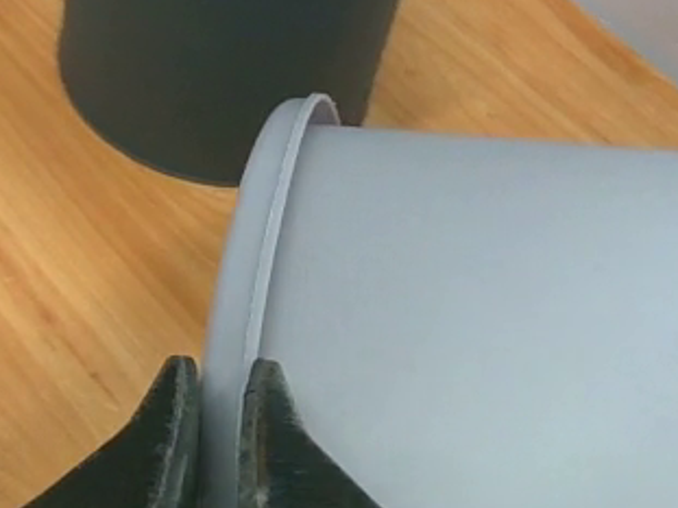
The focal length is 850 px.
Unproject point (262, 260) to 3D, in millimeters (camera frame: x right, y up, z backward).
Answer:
(-14, -1, -153)

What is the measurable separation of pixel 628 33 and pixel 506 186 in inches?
20.05

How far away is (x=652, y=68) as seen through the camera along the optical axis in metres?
0.618

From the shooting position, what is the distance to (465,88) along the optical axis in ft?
1.822

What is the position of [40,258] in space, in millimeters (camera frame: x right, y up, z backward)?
(-147, -2, -405)

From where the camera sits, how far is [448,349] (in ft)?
0.490

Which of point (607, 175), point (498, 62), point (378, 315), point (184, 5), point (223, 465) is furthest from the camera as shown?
point (498, 62)

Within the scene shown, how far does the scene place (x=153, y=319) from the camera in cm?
40.3

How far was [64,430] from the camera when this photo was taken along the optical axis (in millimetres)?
360

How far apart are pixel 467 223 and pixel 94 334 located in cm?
26.9

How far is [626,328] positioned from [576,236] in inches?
0.79

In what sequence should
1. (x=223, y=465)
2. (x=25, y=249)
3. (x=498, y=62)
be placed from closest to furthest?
(x=223, y=465)
(x=25, y=249)
(x=498, y=62)

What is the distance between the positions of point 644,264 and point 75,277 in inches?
12.10

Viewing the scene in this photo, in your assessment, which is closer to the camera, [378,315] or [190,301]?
[378,315]

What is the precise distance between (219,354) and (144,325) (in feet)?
0.876

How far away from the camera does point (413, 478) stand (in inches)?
5.45

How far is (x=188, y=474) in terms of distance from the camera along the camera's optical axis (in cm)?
9.6

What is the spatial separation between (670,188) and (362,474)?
0.272 feet

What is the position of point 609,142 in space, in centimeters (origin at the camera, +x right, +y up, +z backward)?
(17.2, 7.1, -56.1)

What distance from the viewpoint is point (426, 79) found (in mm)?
550

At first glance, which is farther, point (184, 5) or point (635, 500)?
point (184, 5)

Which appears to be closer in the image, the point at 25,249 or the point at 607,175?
the point at 607,175

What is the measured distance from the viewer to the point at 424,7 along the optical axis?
59.3cm
